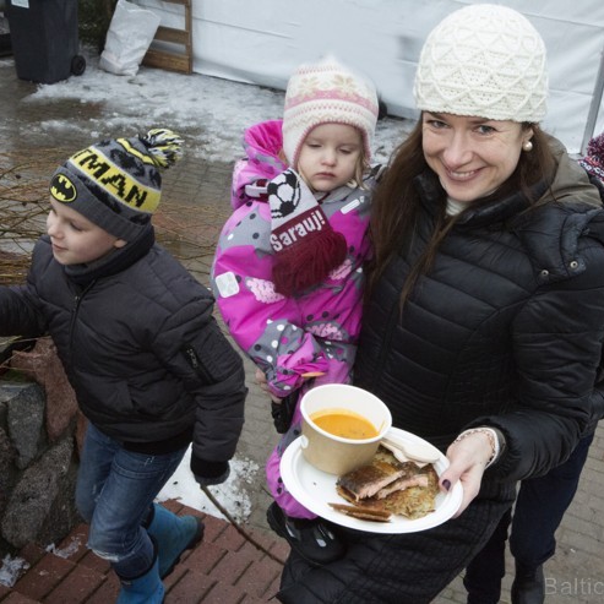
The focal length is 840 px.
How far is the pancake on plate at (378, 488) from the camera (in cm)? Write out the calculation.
Edges: (336, 483), (438, 483)
True span ≈ 25.2 cm
Span in the image = 438 - 336 = 102 px
Depth = focal length · true span / span in the image = 840 · 25.2 / 102 = 207.5 cm
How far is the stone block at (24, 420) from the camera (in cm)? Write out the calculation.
Edges: (25, 383), (26, 467)
True span ≈ 33.5 cm
Span in the image = √((26 - 25)² + (467 - 383)²) = 84 px
Depth = focal length · true span / span in the image = 840 · 33.5 / 84 = 335.0 cm
